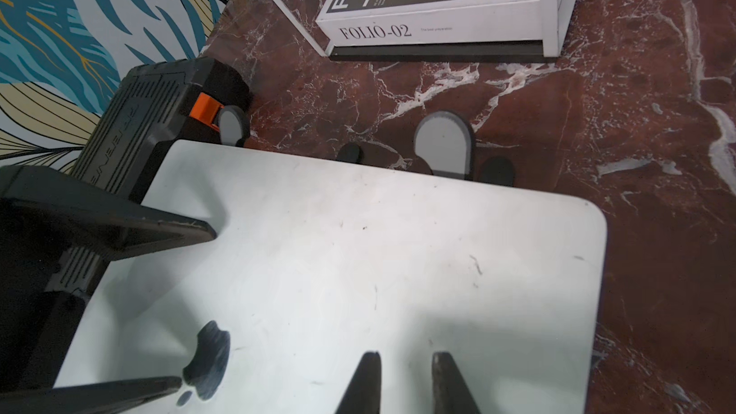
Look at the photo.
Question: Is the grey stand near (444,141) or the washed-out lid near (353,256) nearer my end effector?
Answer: The washed-out lid

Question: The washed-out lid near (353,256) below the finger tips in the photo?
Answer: No

